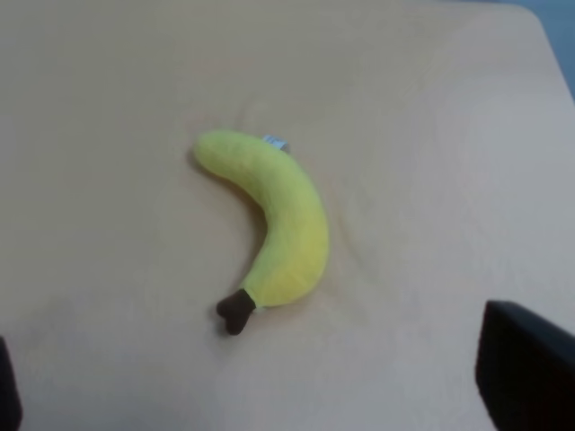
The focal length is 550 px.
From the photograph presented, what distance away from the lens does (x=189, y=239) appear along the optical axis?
1.413ft

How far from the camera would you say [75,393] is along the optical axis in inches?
14.27

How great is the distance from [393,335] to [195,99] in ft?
0.93

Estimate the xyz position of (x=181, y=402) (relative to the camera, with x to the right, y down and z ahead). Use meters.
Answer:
(-0.072, 0.115, 0.361)

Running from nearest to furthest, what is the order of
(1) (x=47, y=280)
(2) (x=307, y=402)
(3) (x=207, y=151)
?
(2) (x=307, y=402) < (1) (x=47, y=280) < (3) (x=207, y=151)

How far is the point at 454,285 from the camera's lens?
0.42 meters

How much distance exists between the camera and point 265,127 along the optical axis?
19.66 inches

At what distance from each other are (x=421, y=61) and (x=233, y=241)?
280 millimetres

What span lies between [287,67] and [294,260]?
24.5 cm

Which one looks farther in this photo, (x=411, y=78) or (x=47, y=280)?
(x=411, y=78)

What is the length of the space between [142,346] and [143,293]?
41 millimetres

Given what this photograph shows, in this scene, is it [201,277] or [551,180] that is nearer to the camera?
[201,277]

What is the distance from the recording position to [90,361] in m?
0.38

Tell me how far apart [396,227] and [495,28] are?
0.948 ft

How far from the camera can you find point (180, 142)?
486mm

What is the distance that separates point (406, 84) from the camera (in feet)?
1.76

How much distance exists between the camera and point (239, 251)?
0.43 m

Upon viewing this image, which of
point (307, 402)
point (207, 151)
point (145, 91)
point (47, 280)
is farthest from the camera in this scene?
point (145, 91)

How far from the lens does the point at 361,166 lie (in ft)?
1.57

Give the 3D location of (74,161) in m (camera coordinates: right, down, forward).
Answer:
(-0.185, -0.056, 0.470)

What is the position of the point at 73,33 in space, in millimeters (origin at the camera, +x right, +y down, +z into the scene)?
(-221, -195, 560)

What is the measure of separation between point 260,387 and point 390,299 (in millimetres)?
115
